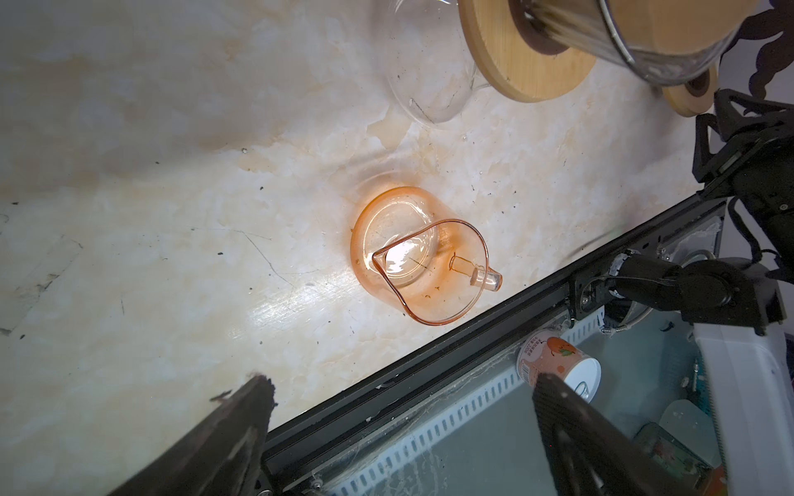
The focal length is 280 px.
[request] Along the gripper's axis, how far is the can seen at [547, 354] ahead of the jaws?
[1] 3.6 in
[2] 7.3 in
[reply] 2
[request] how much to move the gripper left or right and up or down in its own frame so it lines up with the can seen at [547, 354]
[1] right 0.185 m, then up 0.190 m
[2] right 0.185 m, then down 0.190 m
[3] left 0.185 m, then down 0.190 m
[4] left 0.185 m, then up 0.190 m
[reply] 2
